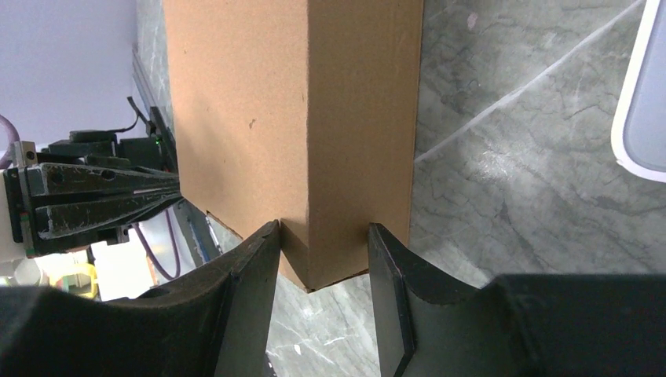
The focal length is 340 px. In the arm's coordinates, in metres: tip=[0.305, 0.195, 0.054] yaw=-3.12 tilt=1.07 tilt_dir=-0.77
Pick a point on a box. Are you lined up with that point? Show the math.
Box: at (294, 70)
Spot straight below the gripper: (326, 229)
Offset right in the picture ≈ 0.005 m (measured parallel to the ground, though from here the point appears left of the landing spot)
Offset up in the picture ≈ 0.065 m
Picture right, in the arm's axes = (cos(yaw), sin(yaw)) = (cos(-3.12), sin(-3.12)) = (-1.000, -0.022)
Picture up, in the arm's axes = (-sin(yaw), cos(yaw)) = (0.022, -1.000)
Move = offset right × picture right + offset up × picture up = 0.005 × (-1.000, -0.022) + 0.065 × (0.022, -1.000) = (-0.004, -0.065) m
Target = tip + move = (0.305, 0.195) + (-0.004, -0.065) = (0.301, 0.130) m
Distance to move = √((-0.004)² + (-0.065)²) = 0.065 m
Lined up (within 0.02 m)? 0.065 ≥ 0.02, so no
